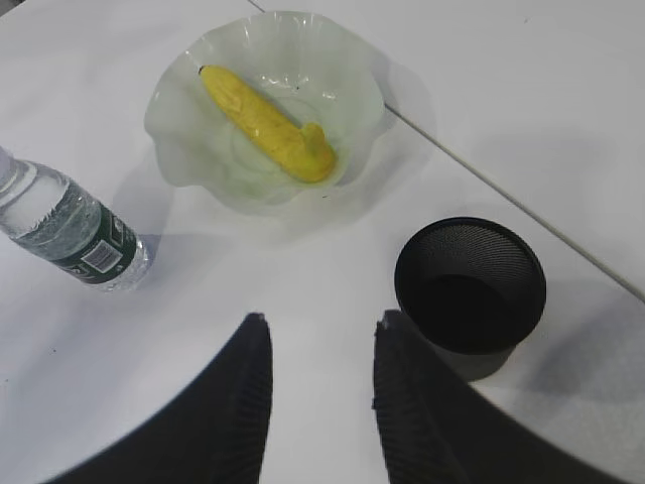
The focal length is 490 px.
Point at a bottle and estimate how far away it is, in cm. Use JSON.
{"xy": [66, 227], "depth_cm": 34.2}
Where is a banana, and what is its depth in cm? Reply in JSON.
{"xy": [267, 125], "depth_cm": 43.0}
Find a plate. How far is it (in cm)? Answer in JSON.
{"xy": [182, 101], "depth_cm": 45.4}
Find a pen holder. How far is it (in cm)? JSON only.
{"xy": [469, 283], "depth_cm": 35.3}
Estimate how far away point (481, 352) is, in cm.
25.6
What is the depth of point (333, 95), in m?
0.469
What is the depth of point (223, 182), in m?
0.433
